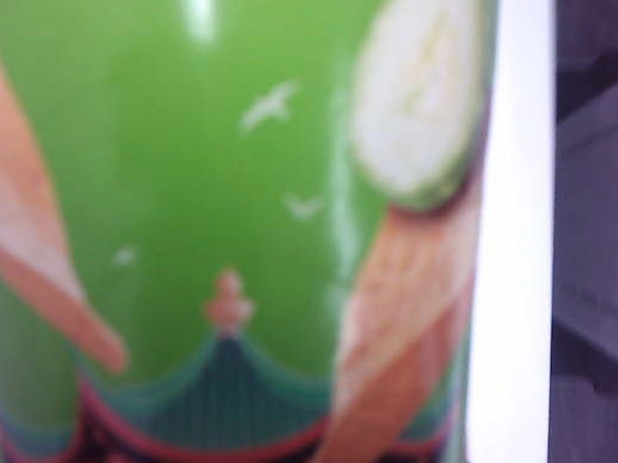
Estimate the real-world distance between the point at [607, 32] and the point at [501, 132]. Answer in m. Leave out the unit.
0.963

Estimate the real-world distance between the point at [545, 203] and the point at [517, 433]. Answer in m. Leave out the unit.
0.143

Estimate the real-world distance between the point at [537, 157] and the point at [521, 127]. Answer in m. Leave out the unit.
0.021

Which is nearest the camera out of the point at [607, 32] and the point at [501, 132]?
point at [501, 132]

For this image, determine the depth of the point at [529, 133]. Answer in m. Leave out the unit.
0.329

Say the depth of the point at [521, 127]. Answer in m. Leave out the unit.
0.329

Work out how far the point at [517, 433] is from the camera's viewpoint. Answer in m. Leave out the unit.
0.338

